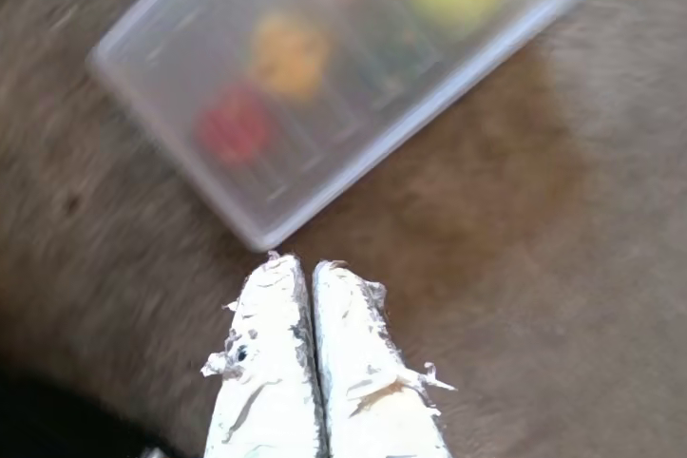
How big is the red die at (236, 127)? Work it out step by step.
Physical span ≈ 5.2 cm
Edges: (212, 152), (263, 101)
Span in pixels = √((263 − 212)² + (152 − 101)²) = 72 px
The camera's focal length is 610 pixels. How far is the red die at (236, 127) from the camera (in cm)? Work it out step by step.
Distance from the camera = focal length × physical span ÷ span in pixels = 610 × 5.2 ÷ 72 = 44.1 cm
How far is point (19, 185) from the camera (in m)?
0.53
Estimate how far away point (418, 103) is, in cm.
41.6
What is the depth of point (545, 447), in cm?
57.7
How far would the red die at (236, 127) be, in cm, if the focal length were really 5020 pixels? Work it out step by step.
Distance from the camera = focal length × physical span ÷ span in pixels = 5020 × 5.2 ÷ 72 = 362.6 cm
